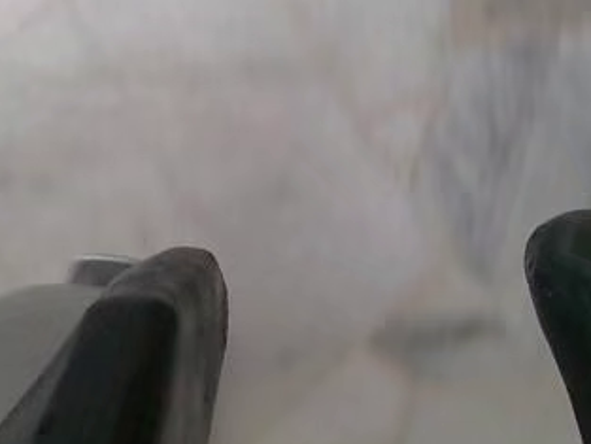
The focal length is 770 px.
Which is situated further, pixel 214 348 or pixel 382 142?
pixel 382 142

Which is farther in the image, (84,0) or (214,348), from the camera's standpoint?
(84,0)

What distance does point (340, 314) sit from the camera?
64.7 centimetres

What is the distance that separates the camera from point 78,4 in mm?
596

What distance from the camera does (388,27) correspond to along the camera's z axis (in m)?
0.622

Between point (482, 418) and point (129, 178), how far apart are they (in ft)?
1.200

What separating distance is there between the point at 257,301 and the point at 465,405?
0.666ft

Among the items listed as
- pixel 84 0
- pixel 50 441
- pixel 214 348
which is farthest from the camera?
pixel 84 0

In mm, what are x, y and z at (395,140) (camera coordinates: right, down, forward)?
(82, -67, 634)

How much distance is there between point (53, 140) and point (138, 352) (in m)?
0.574

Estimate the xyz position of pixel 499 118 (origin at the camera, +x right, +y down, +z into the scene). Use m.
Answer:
(0.169, -0.086, 0.640)

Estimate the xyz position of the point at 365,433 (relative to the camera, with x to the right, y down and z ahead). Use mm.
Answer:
(60, 183, 662)

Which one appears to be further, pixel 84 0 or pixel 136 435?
pixel 84 0

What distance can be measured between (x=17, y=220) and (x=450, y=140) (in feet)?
1.184

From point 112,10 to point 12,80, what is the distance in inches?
3.83

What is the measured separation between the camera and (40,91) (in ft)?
1.971

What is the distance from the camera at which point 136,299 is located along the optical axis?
76mm

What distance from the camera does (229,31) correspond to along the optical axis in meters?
0.610

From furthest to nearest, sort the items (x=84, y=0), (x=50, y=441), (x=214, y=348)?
1. (x=84, y=0)
2. (x=214, y=348)
3. (x=50, y=441)

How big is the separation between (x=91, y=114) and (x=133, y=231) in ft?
0.329

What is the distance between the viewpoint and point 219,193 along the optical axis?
0.625 m

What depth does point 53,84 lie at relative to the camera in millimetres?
601

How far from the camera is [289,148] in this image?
626 mm
